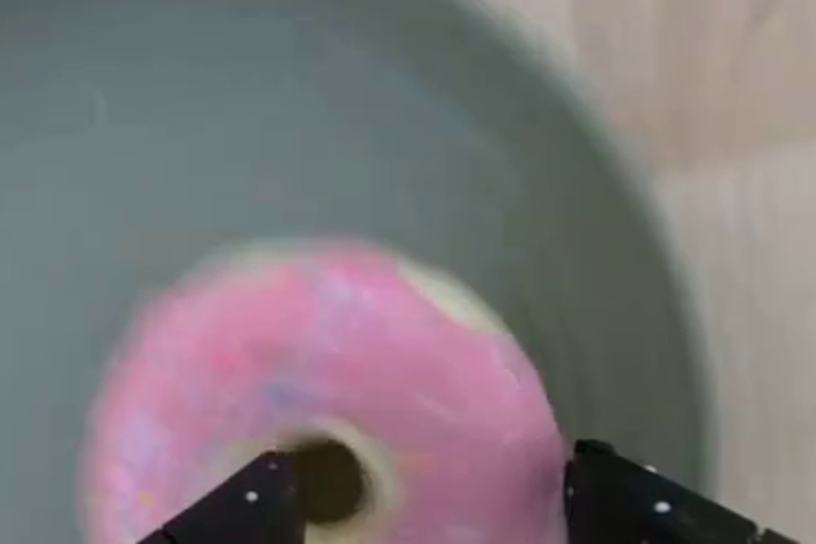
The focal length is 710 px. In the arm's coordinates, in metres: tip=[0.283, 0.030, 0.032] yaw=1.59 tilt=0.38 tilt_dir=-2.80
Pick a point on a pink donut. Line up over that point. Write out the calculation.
Pink donut: at (318, 475)
Spot straight below the gripper: (436, 460)
Offset right in the picture ≈ -0.020 m
Offset up in the picture ≈ -0.004 m
Picture right, in the arm's axes = (cos(yaw), sin(yaw)) = (cos(1.59), sin(1.59)) = (-0.019, 1.000)
Picture up, in the arm's axes = (-sin(yaw), cos(yaw)) = (-1.000, -0.019)
Move = offset right × picture right + offset up × picture up = -0.020 × (-0.019, 1.000) + (-0.004) × (-1.000, -0.019) = (0.004, -0.020) m
Goal = tip + move = (0.283, 0.030) + (0.004, -0.020) = (0.287, 0.010) m
Distance to move = √(0.004² + (-0.020)²) = 0.02040 m
Lined up before moving (within 0.02 m)? 0.02040 ≥ 0.02, so no
